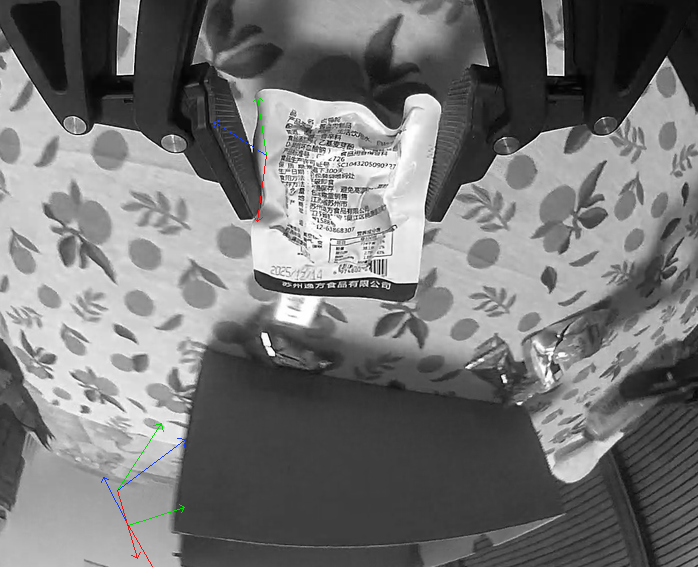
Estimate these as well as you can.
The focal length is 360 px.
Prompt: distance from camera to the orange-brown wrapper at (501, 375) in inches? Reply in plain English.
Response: In this image, the depth of the orange-brown wrapper at (501, 375) is roughly 9.9in.

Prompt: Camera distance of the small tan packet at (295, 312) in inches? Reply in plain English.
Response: The distance between the lens and the small tan packet at (295, 312) is 7.4in.

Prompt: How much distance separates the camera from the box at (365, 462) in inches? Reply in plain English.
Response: As far as I can tell, the box at (365, 462) is 7.8in from the camera.

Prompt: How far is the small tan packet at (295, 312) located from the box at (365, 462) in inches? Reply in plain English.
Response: Measured point to point, the small tan packet at (295, 312) and the box at (365, 462) are 4.1in apart.

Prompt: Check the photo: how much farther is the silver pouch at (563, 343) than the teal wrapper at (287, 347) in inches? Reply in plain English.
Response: The front-to-back separation from the teal wrapper at (287, 347) back to the silver pouch at (563, 343) is 1.2in.

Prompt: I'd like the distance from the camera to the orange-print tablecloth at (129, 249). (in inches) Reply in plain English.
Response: The camera is separated from the orange-print tablecloth at (129, 249) by 6.6in.

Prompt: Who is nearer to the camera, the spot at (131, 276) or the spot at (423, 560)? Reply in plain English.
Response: Between the spot at (423, 560) and the spot at (131, 276), the nearer to the camera turns out to be the spot at (131, 276).

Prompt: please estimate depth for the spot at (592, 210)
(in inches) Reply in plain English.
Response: The spot at (592, 210) lies at roughly 7.0in from the camera.

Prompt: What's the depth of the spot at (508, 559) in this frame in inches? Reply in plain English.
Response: Measured from the camera, the spot at (508, 559) is 30.3in away.

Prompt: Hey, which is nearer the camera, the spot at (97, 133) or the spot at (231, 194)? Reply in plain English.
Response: Of the spot at (97, 133) and the spot at (231, 194), the camera is closer to the spot at (231, 194).

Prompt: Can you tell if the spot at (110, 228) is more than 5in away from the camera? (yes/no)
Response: Yes.

